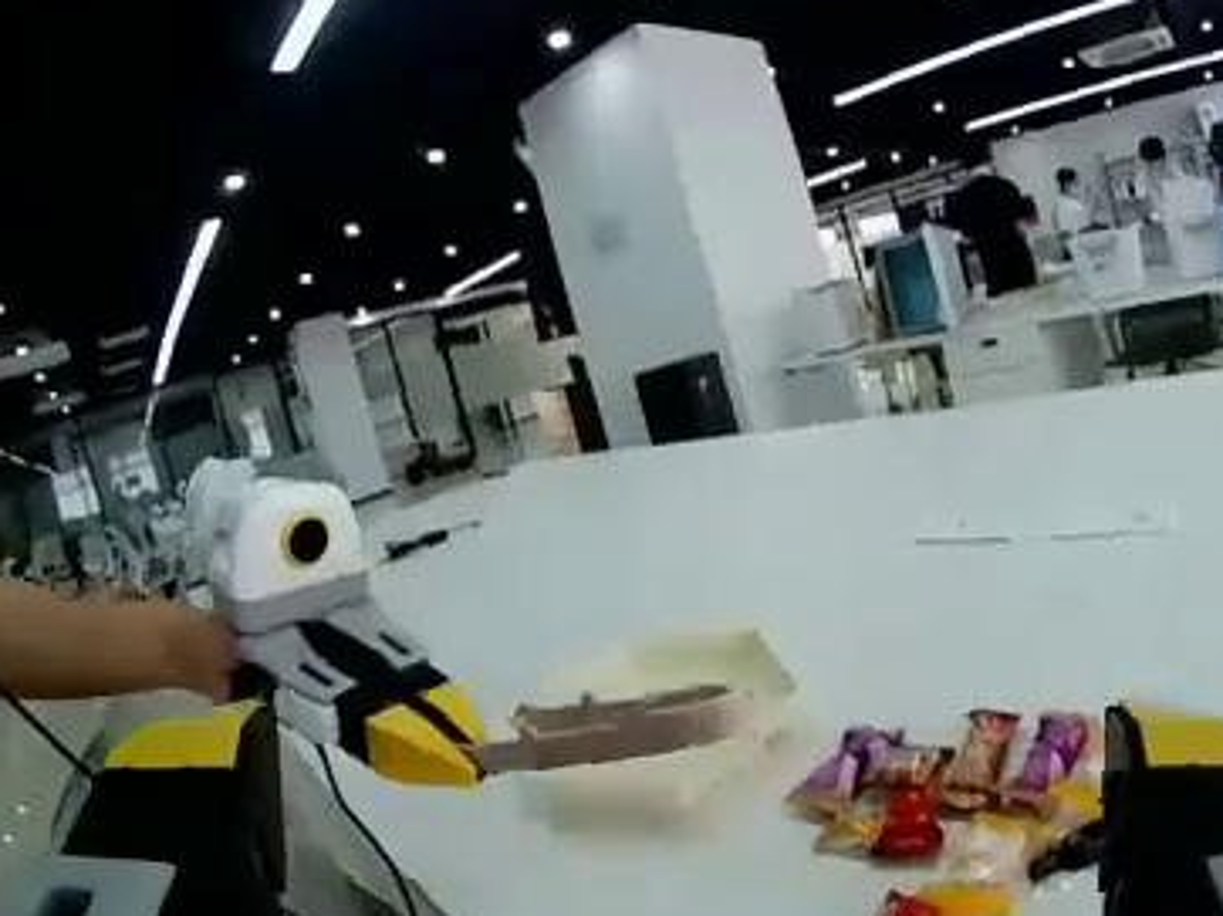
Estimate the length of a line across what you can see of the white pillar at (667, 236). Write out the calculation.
Physical size ≈ 142.0 cm
Edges: (562, 267), (809, 196)
Size in the image = √((809 - 562)² + (267 - 196)²) = 257 px
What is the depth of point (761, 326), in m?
3.469
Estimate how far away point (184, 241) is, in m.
3.895
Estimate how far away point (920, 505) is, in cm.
82.4
